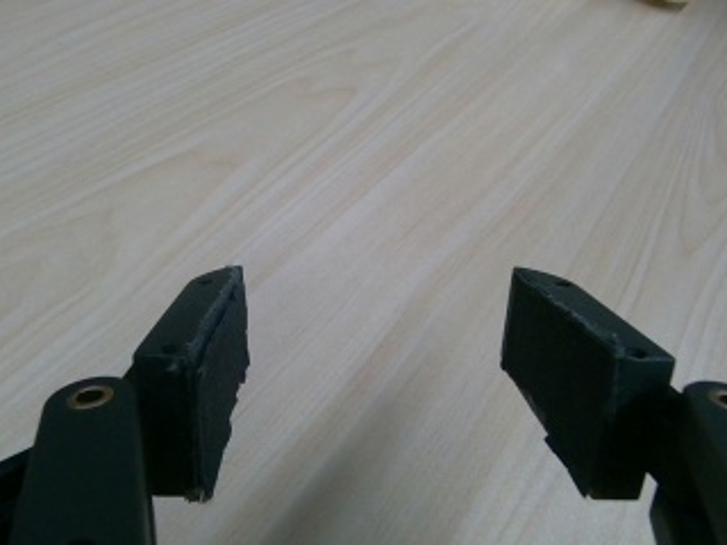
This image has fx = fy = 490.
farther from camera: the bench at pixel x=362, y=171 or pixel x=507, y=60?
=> The more distant is pixel x=507, y=60.
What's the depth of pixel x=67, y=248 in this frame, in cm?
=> Pixel x=67, y=248 sits about 16 cm away.
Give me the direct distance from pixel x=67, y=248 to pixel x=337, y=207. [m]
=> Just about 0.10 m.
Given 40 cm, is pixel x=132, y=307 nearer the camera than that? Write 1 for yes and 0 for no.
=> 1
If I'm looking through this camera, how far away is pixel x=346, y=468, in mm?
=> 139 mm or so.
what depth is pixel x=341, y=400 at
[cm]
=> That's 15 cm.
